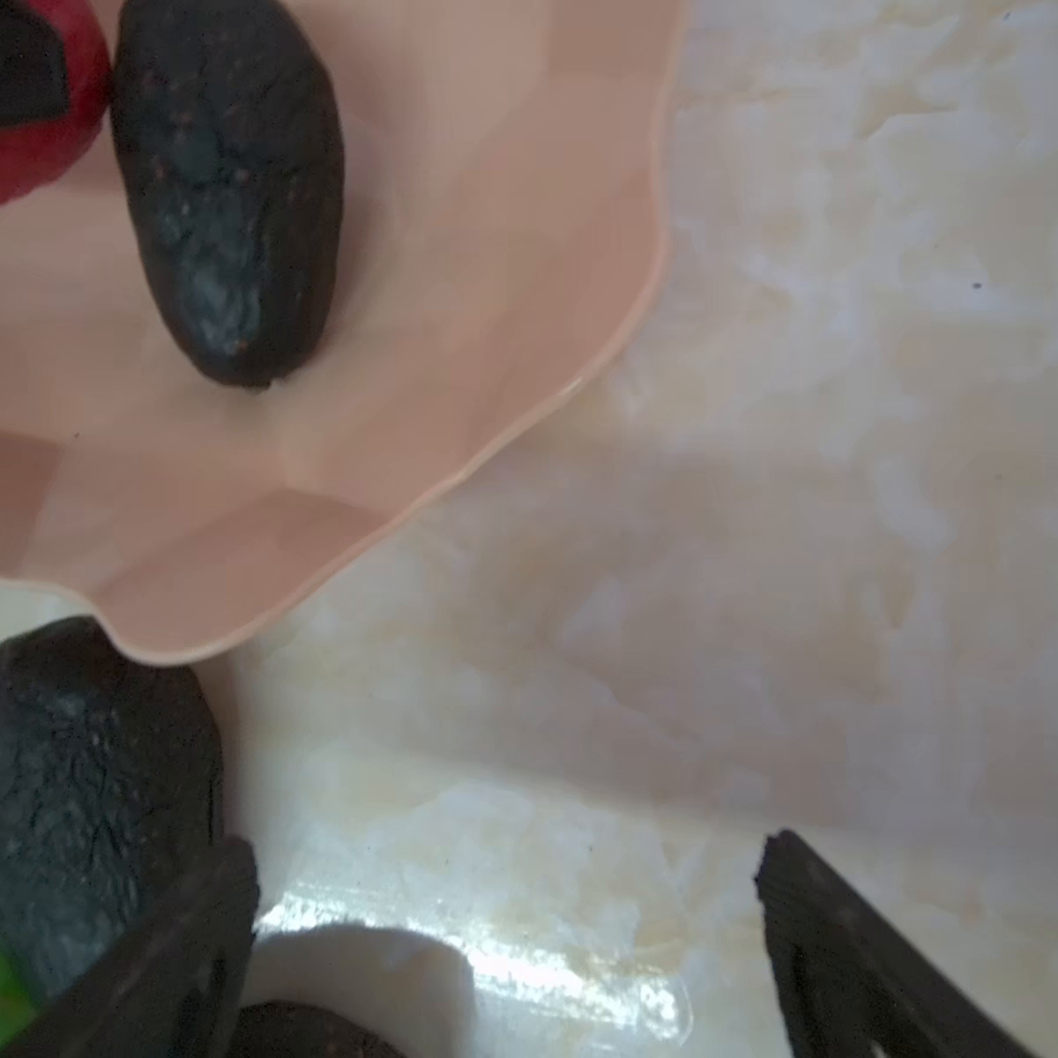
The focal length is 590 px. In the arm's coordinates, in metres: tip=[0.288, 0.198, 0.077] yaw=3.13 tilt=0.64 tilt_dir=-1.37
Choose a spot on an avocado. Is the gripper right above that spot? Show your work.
Avocado: pixel (222, 112)
Where the gripper would land: (536, 765)
Error right in the picture ≈ -0.062 m
Error up in the picture ≈ 0.141 m
Picture right, in the arm's axes = (cos(yaw), sin(yaw)) = (cos(3.13), sin(3.13)) = (-1.000, 0.012)
Picture up, in the arm's axes = (-sin(yaw), cos(yaw)) = (-0.012, -1.000)
Move = error right × picture right + error up × picture up = -0.062 × (-1.000, 0.012) + 0.141 × (-0.012, -1.000) = (0.060, -0.142) m
New position = tip + move = (0.288, 0.198) + (0.060, -0.142) = (0.348, 0.056) m
Distance to move = √(0.060² + (-0.142)²) = 0.154 m
Lined up (within 0.02 m)? 0.154 ≥ 0.02, so no
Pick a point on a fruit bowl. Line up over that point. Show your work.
Fruit bowl: pixel (17, 443)
Where the gripper would land: (536, 765)
Error right in the picture ≈ -0.133 m
Error up in the picture ≈ 0.081 m
Picture right, in the arm's axes = (cos(yaw), sin(yaw)) = (cos(3.13), sin(3.13)) = (-1.000, 0.012)
Picture up, in the arm's axes = (-sin(yaw), cos(yaw)) = (-0.012, -1.000)
Move = error right × picture right + error up × picture up = -0.133 × (-1.000, 0.012) + 0.081 × (-0.012, -1.000) = (0.132, -0.083) m
New position = tip + move = (0.288, 0.198) + (0.132, -0.083) = (0.420, 0.115) m
Distance to move = √(0.132² + (-0.083)²) = 0.156 m
Already lined up (within 0.02 m)? 0.156 ≥ 0.02, so no
